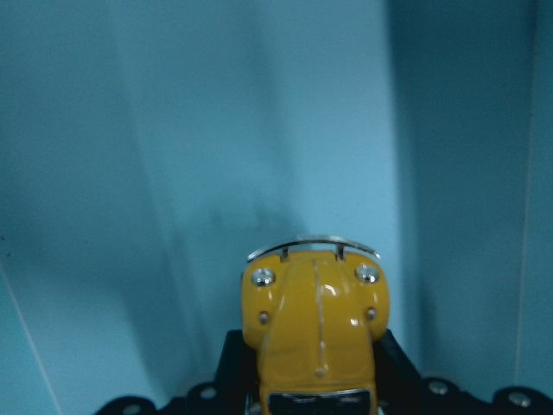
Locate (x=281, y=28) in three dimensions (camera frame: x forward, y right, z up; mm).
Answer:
(137, 0, 61)

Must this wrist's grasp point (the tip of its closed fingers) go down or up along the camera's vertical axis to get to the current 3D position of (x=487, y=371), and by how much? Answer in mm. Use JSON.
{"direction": "down", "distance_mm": 22}

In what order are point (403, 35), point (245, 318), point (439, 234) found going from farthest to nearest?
point (439, 234)
point (403, 35)
point (245, 318)

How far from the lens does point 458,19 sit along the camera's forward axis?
0.14 m

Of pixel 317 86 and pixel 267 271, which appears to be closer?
pixel 267 271

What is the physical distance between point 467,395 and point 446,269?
77mm

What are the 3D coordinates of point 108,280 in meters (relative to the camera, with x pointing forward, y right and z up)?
(0.159, -0.069, -0.030)

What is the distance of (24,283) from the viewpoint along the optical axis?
15.6cm

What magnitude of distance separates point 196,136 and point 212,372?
10.4 cm

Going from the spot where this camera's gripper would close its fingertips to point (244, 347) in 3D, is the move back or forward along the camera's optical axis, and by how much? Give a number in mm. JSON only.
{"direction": "back", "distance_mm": 37}

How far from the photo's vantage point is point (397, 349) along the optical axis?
0.396 ft

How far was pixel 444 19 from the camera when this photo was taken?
0.465 ft

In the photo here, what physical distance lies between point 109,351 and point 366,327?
0.11 m

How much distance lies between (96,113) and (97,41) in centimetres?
2.4

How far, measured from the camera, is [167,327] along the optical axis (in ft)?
0.55

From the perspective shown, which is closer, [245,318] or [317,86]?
[245,318]

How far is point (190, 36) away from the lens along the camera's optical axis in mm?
135

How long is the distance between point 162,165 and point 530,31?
14.4cm

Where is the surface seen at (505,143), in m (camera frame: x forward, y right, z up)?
(0.159, 0.089, 0.025)

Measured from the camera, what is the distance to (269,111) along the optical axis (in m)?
0.14

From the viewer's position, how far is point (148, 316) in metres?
0.17

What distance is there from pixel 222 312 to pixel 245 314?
2.08 inches

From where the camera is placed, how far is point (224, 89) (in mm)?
141

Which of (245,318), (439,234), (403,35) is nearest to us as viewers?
(245,318)

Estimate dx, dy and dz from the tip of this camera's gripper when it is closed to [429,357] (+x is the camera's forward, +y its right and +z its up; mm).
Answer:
(29, 59, -12)

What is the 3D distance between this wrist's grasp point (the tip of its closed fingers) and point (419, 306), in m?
0.06

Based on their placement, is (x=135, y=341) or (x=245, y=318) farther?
(x=135, y=341)
